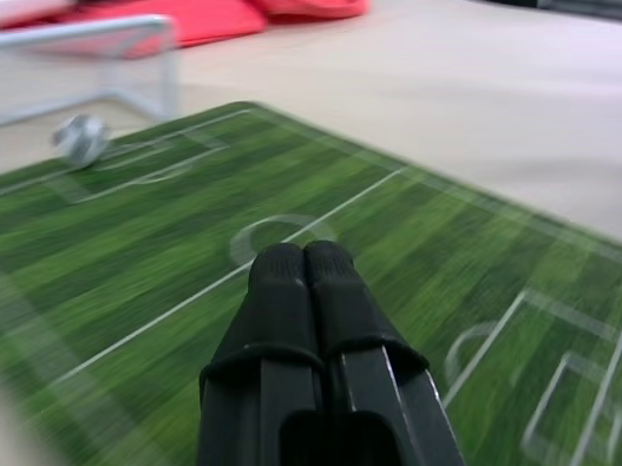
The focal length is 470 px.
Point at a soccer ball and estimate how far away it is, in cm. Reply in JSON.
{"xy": [80, 140], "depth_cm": 20.4}
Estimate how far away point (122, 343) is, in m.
0.129
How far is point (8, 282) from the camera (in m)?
0.145
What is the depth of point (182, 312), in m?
0.141
